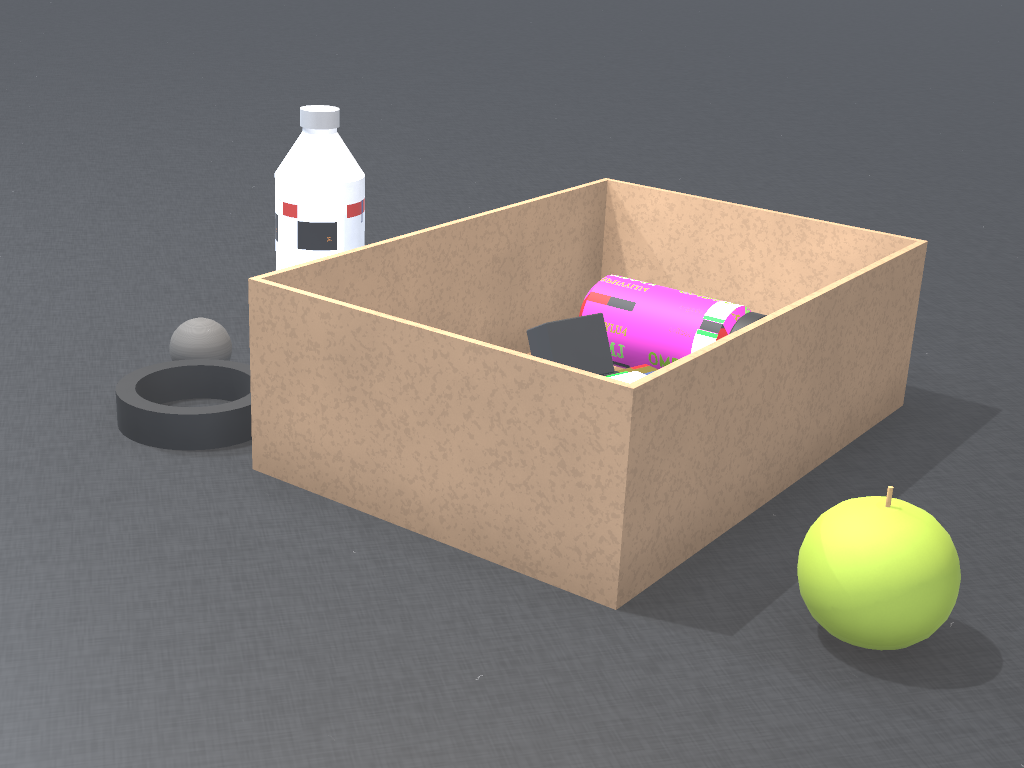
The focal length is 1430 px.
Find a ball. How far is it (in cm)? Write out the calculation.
Location: (200, 341)
Opposite edges: (171, 339), (230, 339)
Apparent size = 230 - 171 = 59 px
True size: about 4.0 cm
Depth = focal length * true size / apparent size = 1430 * 4.0 / 59 = 96.9 cm
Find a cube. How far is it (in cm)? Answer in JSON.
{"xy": [574, 343], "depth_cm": 90.7}
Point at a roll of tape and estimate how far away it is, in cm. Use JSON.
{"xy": [186, 421], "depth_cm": 88.0}
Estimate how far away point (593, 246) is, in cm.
111.3
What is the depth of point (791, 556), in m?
0.79
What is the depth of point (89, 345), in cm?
105.7
